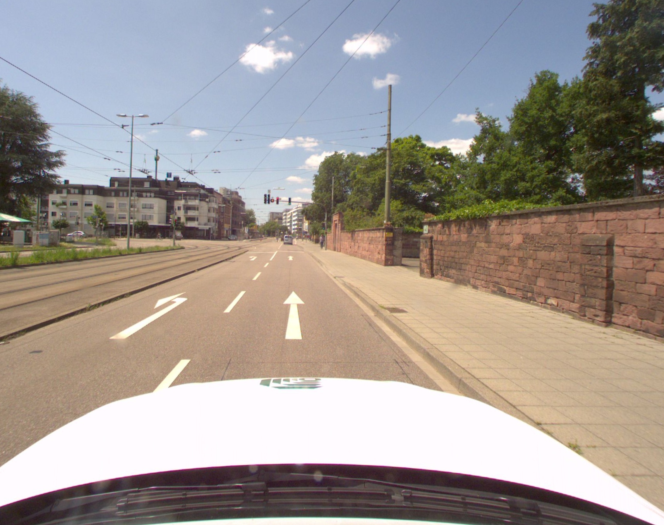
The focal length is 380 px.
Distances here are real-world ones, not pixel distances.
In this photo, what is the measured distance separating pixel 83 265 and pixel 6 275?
4532mm

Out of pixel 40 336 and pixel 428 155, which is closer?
pixel 40 336

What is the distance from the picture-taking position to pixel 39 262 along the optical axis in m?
15.4

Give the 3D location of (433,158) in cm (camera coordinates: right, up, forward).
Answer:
(1219, 1274, 4755)

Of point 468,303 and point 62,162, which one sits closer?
point 468,303

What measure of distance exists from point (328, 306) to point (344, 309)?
402mm

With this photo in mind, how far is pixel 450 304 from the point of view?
8111mm

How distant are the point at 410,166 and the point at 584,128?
28.4 m

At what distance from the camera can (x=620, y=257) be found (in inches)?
250

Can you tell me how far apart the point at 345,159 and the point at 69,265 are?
4355 centimetres

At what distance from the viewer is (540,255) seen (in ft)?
26.8

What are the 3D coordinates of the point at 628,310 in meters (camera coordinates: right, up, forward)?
(4.32, -0.67, 6.24)

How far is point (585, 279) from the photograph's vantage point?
22.7ft

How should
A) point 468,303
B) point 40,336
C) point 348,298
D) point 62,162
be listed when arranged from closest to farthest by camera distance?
point 40,336, point 468,303, point 348,298, point 62,162

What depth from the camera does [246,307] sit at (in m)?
8.12

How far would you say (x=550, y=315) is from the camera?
23.7ft

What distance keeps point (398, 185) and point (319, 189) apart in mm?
17594

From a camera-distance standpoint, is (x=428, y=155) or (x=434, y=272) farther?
(x=428, y=155)

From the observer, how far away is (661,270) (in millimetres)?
5719

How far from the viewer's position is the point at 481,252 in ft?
34.5

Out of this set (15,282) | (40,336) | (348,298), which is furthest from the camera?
(15,282)

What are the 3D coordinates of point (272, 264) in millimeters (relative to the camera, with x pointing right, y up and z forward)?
(-3385, -105, 20631)

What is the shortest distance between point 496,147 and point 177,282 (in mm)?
34191
